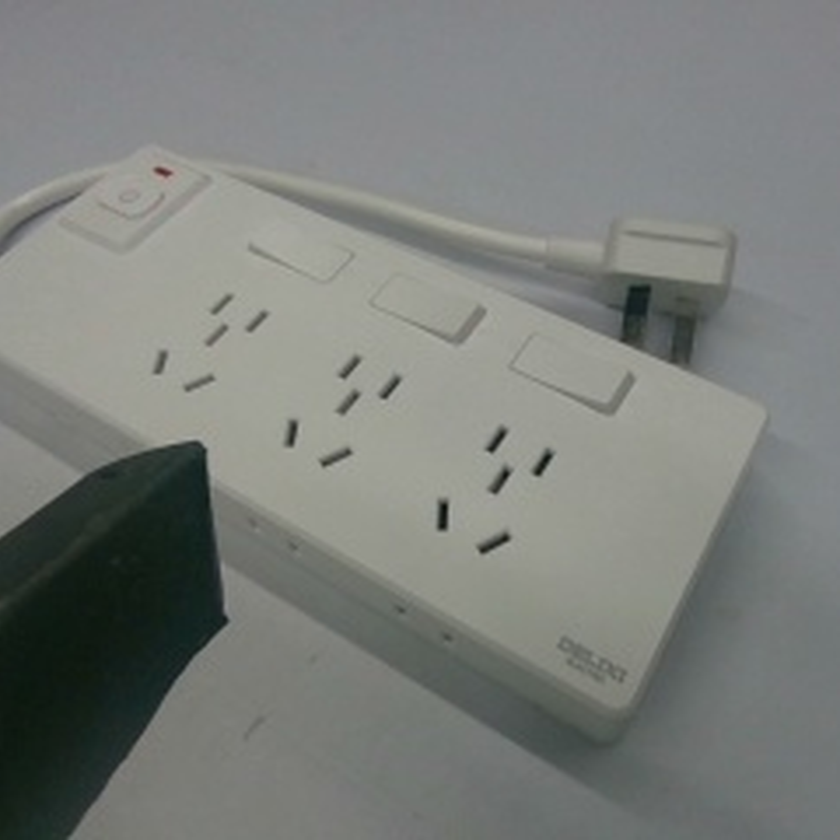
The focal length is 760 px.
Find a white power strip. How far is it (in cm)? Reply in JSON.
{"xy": [470, 460], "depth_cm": 18.2}
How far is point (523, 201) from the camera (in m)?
0.266
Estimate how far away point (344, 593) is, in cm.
18.5
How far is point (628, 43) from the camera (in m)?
0.321
